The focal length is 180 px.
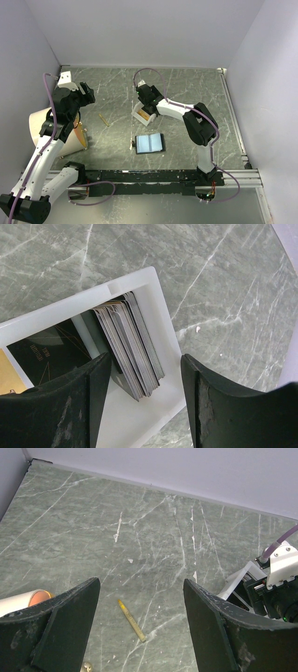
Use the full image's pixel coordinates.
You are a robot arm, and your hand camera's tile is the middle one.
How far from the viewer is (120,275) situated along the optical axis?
19.8cm

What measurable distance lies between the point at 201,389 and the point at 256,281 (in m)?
0.342

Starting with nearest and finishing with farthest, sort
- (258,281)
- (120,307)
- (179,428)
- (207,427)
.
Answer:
(207,427) < (120,307) < (179,428) < (258,281)

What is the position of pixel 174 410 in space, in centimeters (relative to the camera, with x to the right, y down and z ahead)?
(1.9, 6.5, 15.8)

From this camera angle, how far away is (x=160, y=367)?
0.168 metres

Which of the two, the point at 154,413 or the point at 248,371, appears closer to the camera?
the point at 154,413

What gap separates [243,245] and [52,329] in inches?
12.90

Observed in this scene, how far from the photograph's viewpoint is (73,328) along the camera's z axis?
0.169m

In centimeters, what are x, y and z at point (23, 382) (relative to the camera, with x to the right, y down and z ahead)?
(-10.6, 3.9, 14.9)

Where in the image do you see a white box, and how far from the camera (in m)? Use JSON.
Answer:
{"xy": [140, 279], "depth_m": 0.124}

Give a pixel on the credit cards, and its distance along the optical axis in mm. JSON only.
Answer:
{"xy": [130, 340], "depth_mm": 145}

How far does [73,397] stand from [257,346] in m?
0.395

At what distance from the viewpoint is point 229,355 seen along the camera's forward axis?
12.94 inches

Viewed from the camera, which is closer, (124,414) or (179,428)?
(124,414)

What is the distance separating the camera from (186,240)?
24.3 centimetres

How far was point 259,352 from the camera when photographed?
39.1 cm

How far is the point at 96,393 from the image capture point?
0.376 ft

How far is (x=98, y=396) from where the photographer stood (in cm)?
12.0

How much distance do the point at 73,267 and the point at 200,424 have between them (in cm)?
16.6
